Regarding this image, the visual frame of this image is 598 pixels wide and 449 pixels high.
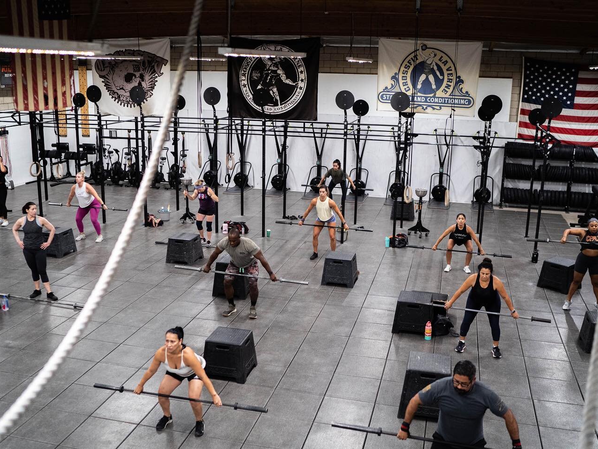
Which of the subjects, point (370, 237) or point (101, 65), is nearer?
point (370, 237)

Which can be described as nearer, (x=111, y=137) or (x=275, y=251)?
(x=275, y=251)

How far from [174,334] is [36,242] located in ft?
13.2

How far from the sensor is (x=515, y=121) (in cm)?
1532

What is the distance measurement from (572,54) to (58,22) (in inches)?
450

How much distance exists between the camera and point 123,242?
1.42 meters

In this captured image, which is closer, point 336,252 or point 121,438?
point 121,438

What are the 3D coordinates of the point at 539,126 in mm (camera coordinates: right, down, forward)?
(4196, -1701, 10679)

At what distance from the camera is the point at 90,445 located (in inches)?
210

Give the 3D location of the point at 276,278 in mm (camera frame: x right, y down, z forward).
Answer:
(-287, 689, 7688)

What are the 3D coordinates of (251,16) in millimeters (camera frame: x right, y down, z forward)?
(-1021, -4477, 13055)

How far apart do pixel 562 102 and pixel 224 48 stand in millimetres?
9823

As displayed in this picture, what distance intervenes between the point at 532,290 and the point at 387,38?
260 inches

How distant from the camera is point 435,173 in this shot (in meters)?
15.8

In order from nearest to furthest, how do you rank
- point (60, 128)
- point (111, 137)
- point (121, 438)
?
point (121, 438)
point (111, 137)
point (60, 128)

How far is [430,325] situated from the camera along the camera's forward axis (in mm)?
7633

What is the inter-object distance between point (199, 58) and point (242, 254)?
4.31m

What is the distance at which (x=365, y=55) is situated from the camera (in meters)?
15.8

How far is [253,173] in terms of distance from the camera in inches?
677

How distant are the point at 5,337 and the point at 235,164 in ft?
32.4

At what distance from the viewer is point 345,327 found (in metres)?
8.00

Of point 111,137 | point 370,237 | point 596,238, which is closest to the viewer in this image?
point 596,238

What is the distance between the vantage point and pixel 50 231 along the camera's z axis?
8375 millimetres
